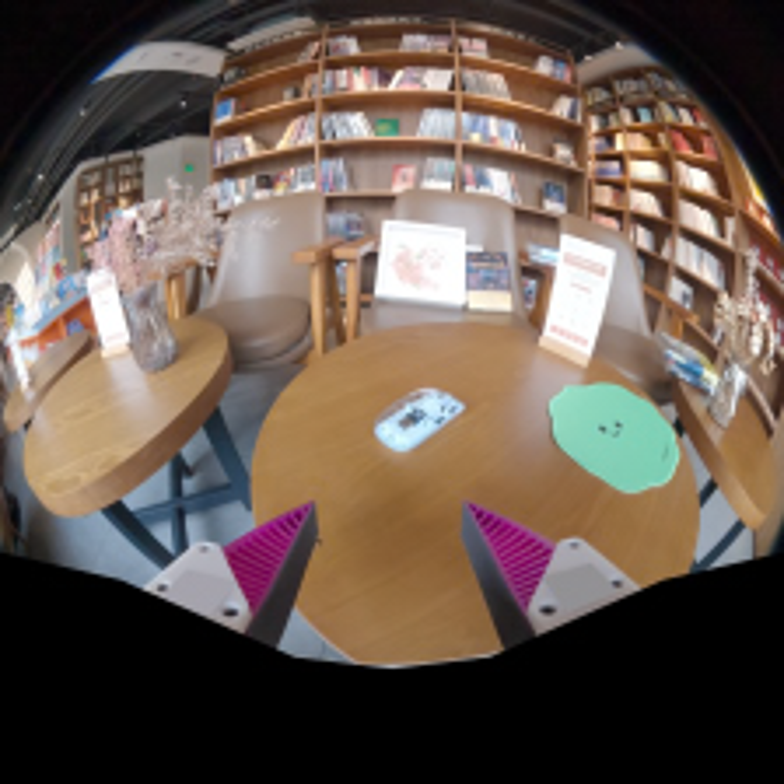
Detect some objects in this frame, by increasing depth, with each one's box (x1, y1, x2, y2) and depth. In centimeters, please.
green placemat: [550, 385, 679, 494], 33.3 cm
glass vase: [122, 284, 178, 371], 40.7 cm
white sign stand: [539, 234, 616, 368], 44.8 cm
brown leather chair: [560, 214, 672, 406], 86.2 cm
book: [466, 252, 511, 312], 94.1 cm
brown leather chair: [332, 189, 528, 326], 94.9 cm
white picture board: [374, 220, 466, 308], 96.1 cm
brown leather chair: [200, 192, 343, 371], 106.0 cm
book: [542, 182, 567, 214], 155.1 cm
book: [392, 164, 416, 192], 172.4 cm

